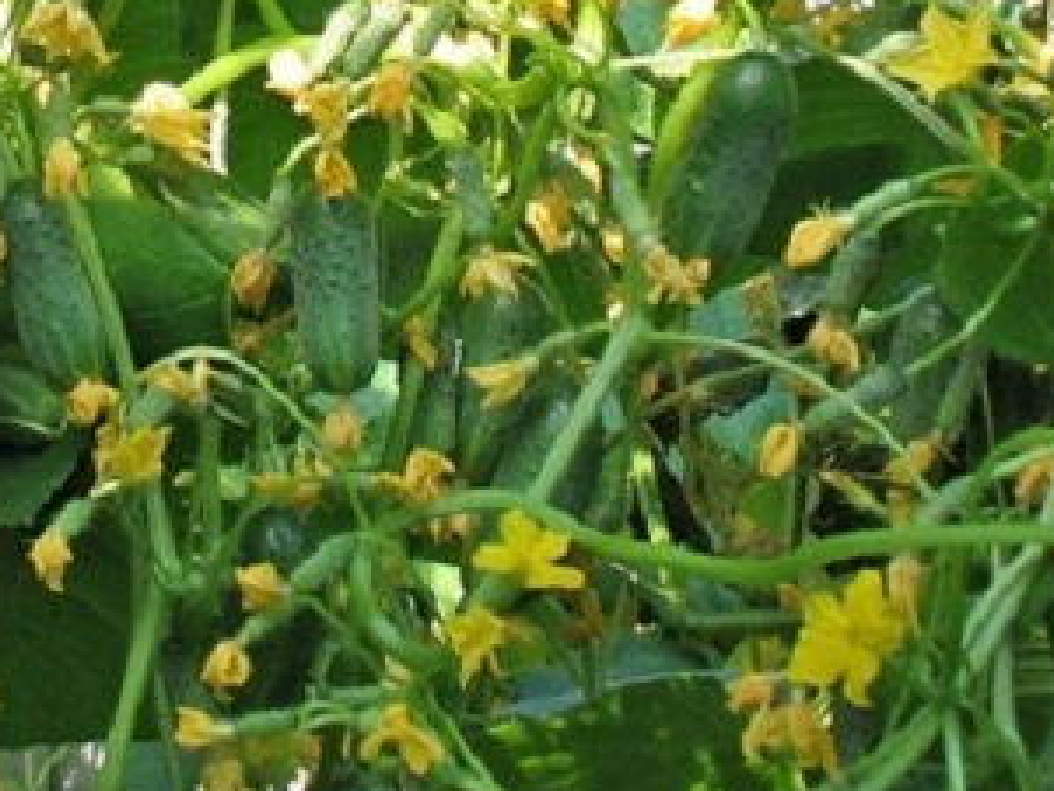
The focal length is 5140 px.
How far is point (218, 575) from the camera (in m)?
2.002
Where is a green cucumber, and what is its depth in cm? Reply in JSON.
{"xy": [723, 155], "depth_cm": 205.7}
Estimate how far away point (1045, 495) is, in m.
2.022
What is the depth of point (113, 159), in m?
2.130
